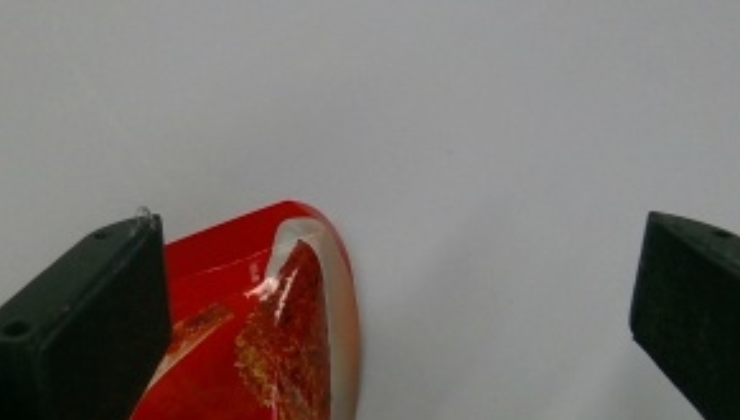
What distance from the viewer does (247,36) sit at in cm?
20.8

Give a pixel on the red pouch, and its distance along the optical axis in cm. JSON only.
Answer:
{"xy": [273, 411], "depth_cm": 10.7}

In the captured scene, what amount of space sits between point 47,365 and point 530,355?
11.3cm

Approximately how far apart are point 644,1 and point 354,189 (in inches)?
5.47

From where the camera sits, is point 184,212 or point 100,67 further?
point 100,67

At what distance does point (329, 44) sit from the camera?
20.5cm

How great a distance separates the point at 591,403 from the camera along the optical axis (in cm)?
13.4

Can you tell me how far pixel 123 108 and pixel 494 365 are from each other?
149 mm

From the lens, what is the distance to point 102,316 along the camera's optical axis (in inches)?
2.83

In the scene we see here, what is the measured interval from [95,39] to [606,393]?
0.694 feet

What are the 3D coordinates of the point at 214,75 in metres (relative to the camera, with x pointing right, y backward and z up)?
(-0.057, -0.198, 0.049)

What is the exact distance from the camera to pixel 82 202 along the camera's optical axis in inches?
6.64

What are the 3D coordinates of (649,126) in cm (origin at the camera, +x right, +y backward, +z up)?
(8.9, -18.1, 2.7)

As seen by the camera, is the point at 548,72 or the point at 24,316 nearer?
the point at 24,316

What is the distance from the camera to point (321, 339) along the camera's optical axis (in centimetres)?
12.6

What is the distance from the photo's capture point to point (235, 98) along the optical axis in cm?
19.1

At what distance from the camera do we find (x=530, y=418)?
0.436ft

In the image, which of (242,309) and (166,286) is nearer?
(166,286)
